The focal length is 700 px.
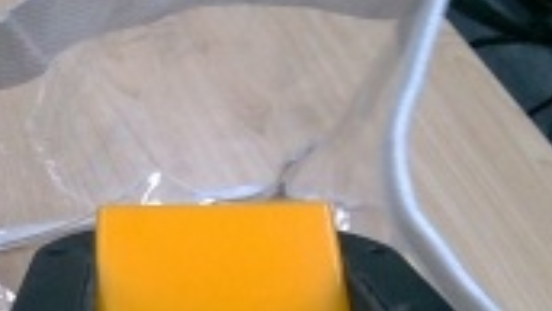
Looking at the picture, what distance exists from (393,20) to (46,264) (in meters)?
0.205

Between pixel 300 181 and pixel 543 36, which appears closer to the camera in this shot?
pixel 300 181

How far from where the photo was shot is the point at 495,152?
46.3 cm

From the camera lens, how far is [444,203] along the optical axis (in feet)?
1.388

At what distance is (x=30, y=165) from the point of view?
35.7cm

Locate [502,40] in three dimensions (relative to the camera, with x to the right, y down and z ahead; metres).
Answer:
(0.493, -0.251, 1.718)

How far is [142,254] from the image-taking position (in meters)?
0.089

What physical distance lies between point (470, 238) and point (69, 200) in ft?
0.733

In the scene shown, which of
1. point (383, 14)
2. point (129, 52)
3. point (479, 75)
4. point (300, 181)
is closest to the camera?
point (383, 14)

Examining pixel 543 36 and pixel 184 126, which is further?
pixel 543 36

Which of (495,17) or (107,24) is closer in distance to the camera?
(107,24)

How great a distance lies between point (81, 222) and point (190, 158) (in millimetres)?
78

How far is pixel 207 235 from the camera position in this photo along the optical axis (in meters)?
0.092

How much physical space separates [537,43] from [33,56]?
1.713 metres

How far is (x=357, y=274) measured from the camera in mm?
91

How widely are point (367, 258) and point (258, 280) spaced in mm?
15

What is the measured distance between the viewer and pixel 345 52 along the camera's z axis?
1.596 ft

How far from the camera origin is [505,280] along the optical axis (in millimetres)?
400

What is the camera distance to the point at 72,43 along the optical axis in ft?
0.711

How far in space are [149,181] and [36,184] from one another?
0.060 metres

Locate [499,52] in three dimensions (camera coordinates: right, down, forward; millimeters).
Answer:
(484, -221, 1706)

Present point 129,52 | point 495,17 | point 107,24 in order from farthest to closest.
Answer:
point 495,17 → point 129,52 → point 107,24

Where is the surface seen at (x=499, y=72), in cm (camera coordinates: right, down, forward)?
(47.2, -17.4, 166.0)
